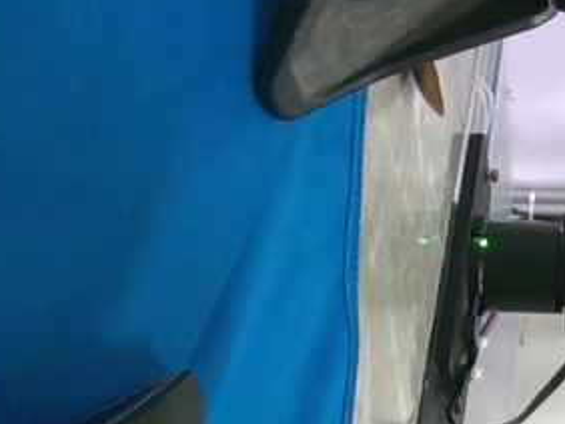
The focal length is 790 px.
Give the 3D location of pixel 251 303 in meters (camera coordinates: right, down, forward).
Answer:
(-0.008, 0.024, 0.210)

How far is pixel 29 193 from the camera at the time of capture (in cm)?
13.4

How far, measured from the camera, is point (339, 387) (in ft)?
0.892

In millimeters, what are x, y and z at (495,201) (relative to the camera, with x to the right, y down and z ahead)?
(191, -11, 690)

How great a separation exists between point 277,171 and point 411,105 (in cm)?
18.3

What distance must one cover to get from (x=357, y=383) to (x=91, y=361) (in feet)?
0.579

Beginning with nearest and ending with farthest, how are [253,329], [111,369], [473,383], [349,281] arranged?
[111,369], [253,329], [349,281], [473,383]

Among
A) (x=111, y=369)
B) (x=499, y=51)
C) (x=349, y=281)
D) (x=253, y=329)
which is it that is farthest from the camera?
(x=499, y=51)

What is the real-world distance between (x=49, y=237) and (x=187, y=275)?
46 millimetres

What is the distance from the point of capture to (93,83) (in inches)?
5.90

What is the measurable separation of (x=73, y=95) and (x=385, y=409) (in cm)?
24.7

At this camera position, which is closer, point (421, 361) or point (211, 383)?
point (211, 383)

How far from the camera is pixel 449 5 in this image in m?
0.215

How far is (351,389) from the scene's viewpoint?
0.283 m

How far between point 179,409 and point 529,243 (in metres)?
0.396

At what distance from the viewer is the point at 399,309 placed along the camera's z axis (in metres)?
0.373

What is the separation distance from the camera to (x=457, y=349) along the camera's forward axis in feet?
1.562

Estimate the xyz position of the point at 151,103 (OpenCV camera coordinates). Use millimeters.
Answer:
(-25, -21, 168)

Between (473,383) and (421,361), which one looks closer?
(421,361)

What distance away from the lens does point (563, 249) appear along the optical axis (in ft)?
1.600

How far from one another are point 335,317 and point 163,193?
0.375 feet

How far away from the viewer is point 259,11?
0.697ft

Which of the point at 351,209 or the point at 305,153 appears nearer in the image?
the point at 305,153
